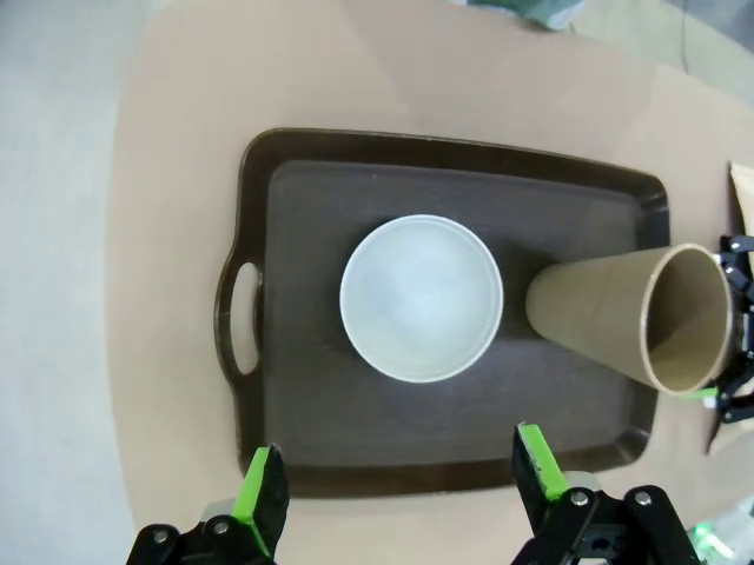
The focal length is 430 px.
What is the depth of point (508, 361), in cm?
37.6
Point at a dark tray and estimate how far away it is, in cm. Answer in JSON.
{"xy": [359, 432], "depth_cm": 34.5}
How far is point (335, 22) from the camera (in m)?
0.32
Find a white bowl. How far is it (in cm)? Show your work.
Location: (422, 285)
Endpoints: (421, 215), (421, 381)
Span in the image = 381 − 215 = 166 px
Physical span ≈ 13.0 cm
Distance = focal length × physical span / span in the image = 430 × 13.0 / 166 = 33.7 cm
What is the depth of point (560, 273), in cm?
33.7
